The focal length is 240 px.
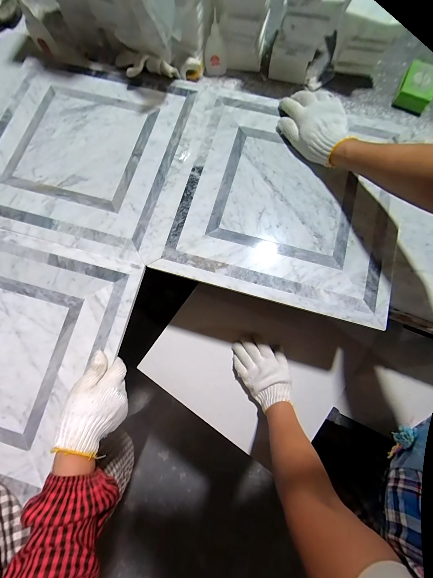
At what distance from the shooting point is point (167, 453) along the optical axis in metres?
1.098

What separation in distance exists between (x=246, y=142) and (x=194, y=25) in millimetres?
236

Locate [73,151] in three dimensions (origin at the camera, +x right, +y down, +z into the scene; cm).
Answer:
(-27.7, -26.7, 47.1)

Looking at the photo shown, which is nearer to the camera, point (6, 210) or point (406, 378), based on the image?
point (6, 210)

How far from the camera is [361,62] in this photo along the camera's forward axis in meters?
0.575

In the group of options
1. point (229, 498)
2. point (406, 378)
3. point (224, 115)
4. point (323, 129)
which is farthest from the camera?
point (229, 498)

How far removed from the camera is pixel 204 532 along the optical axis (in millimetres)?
1063

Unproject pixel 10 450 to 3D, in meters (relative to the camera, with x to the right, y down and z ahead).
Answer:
(-0.315, 0.247, 0.371)

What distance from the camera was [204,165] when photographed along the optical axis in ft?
1.510

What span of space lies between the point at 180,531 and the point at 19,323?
121.6cm

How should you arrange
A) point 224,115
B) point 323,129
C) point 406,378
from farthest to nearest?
point 406,378
point 224,115
point 323,129

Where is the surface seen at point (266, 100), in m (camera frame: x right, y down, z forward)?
(0.103, -0.391, 0.505)

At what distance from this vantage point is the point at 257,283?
405 mm

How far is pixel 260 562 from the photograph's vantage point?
3.348 ft

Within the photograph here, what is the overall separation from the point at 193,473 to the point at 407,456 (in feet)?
3.702

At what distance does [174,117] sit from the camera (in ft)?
1.591

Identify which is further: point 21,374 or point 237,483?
point 237,483

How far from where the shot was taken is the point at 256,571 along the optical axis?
1018 millimetres

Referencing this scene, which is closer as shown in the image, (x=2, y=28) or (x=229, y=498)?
(x=2, y=28)

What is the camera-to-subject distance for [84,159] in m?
0.465

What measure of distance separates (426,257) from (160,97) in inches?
23.66

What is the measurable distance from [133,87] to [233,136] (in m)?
0.244

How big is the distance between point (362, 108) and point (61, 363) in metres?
0.796
